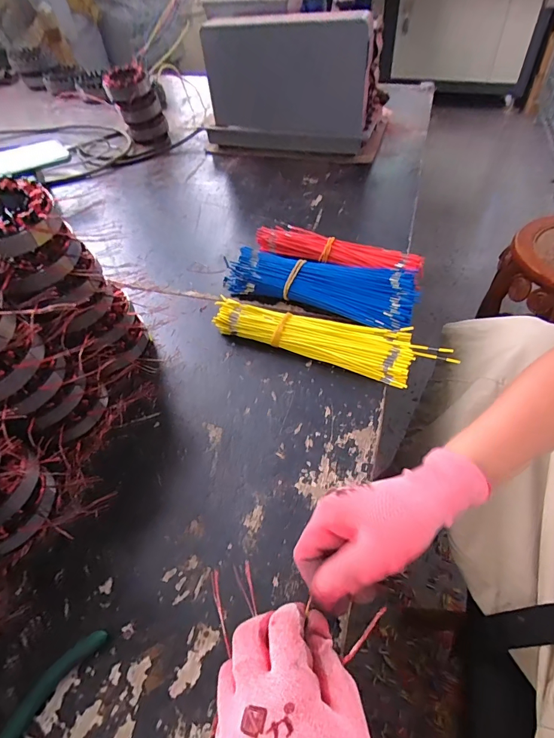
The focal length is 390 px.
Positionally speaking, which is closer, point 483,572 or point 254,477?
point 254,477

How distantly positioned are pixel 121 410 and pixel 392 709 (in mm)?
706

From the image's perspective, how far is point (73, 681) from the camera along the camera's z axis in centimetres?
28.2

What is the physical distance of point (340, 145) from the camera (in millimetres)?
762

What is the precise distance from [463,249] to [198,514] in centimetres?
150.4

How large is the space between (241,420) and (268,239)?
12.12 inches

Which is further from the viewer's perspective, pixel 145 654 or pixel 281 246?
pixel 281 246

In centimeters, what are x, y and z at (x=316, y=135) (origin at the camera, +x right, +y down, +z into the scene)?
(7.7, -43.4, 76.5)

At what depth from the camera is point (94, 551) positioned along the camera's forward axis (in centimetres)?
34.2

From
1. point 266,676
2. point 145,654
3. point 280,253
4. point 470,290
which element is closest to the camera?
point 266,676

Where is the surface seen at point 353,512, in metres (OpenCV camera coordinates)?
(0.053, 0.098, 0.261)

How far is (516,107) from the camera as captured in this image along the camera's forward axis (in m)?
2.160

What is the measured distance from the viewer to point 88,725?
0.263 meters

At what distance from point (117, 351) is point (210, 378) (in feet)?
0.343

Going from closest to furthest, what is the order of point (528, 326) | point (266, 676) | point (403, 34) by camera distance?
1. point (266, 676)
2. point (528, 326)
3. point (403, 34)

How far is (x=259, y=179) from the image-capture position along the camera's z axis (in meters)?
0.765

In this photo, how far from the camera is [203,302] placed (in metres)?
0.543

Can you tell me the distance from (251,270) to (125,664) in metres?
0.429

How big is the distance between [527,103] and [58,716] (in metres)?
2.878

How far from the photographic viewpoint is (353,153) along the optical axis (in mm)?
768

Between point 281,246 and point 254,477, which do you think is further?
point 281,246

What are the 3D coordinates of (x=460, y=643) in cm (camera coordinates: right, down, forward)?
(20.4, 30.3, 40.3)

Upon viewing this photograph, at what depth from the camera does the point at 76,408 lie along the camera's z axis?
1.349 feet
